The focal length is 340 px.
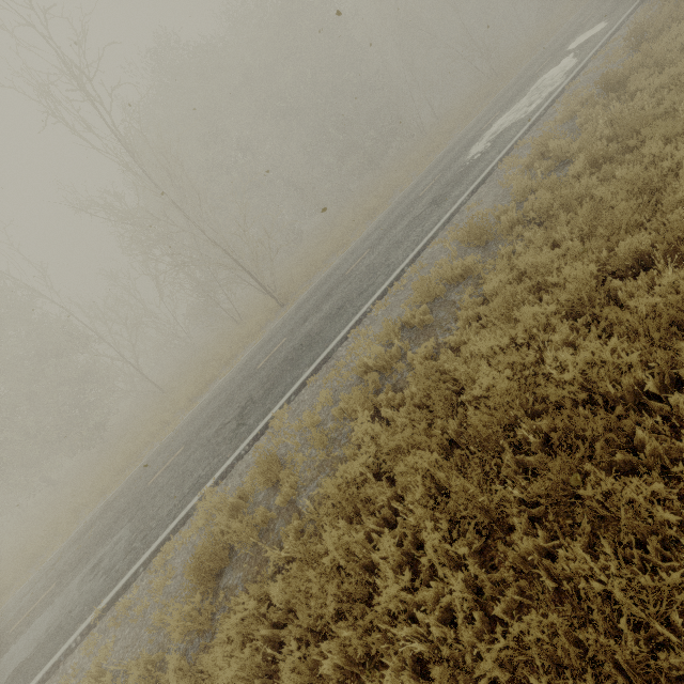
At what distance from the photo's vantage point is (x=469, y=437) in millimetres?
4023

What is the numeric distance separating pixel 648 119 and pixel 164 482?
46.9 ft

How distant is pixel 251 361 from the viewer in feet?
44.3

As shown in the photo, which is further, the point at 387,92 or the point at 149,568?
the point at 387,92

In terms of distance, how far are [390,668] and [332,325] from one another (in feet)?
26.6

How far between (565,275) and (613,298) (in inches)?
26.4

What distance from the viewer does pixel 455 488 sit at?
3.48 meters

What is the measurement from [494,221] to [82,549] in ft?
50.3

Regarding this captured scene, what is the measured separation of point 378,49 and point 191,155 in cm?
1735

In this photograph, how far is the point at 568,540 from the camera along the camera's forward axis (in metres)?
2.97

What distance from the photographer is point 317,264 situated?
61.8ft

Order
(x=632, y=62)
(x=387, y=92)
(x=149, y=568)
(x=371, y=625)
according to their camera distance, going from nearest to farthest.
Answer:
(x=371, y=625) < (x=149, y=568) < (x=632, y=62) < (x=387, y=92)

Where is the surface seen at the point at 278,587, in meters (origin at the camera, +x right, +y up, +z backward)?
(-0.81, -3.14, -4.38)

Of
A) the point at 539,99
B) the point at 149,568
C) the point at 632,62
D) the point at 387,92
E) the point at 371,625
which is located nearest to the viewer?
the point at 371,625

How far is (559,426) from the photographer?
3.50 m

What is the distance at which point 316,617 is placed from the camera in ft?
13.0

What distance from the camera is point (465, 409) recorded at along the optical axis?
200 inches

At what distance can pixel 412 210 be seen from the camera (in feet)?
45.5

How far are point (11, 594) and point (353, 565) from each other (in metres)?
17.6

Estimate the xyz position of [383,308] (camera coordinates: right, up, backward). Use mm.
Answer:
(1105, 904, -9188)

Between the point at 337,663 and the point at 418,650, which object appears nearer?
the point at 418,650

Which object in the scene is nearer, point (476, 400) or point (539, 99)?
point (476, 400)
